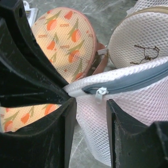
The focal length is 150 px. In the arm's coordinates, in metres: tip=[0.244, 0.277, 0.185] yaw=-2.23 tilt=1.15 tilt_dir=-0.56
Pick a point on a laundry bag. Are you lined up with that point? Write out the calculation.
Laundry bag: pixel (141, 98)
Where the gripper would land if lowered straight down: (95, 104)
Offset right in the picture ~ 0.050 m
Offset up in the picture ~ 0.004 m
Picture right, in the arm's axes = (cos(yaw), sin(yaw)) = (cos(-2.23), sin(-2.23)) = (-0.612, -0.790)
Picture up, in the arm's axes = (-sin(yaw), cos(yaw)) = (0.790, -0.612)
Move = offset right * picture right + offset up * picture up = 0.050 * (-0.612, -0.790) + 0.004 * (0.790, -0.612) = (-0.027, -0.042) m
New position = tip + move = (0.244, 0.277) + (-0.027, -0.042) = (0.217, 0.235) m
Length of the move = sqrt((-0.027)**2 + (-0.042)**2) = 0.050 m
Lined up (within 0.02 m)? 0.050 >= 0.02, so no
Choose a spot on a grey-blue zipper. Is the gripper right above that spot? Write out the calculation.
Grey-blue zipper: pixel (134, 78)
Where the gripper would land if lowered straight down: (95, 104)
Offset right in the picture ~ 0.044 m
Offset up in the picture ~ 0.020 m
Picture right, in the arm's axes = (cos(yaw), sin(yaw)) = (cos(-2.23), sin(-2.23)) = (-0.612, -0.790)
Picture up, in the arm's axes = (-sin(yaw), cos(yaw)) = (0.790, -0.612)
Move = offset right * picture right + offset up * picture up = 0.044 * (-0.612, -0.790) + 0.020 * (0.790, -0.612) = (-0.011, -0.047) m
New position = tip + move = (0.244, 0.277) + (-0.011, -0.047) = (0.233, 0.230) m
Length of the move = sqrt((-0.011)**2 + (-0.047)**2) = 0.048 m
Lined up (within 0.02 m)? 0.048 >= 0.02, so no
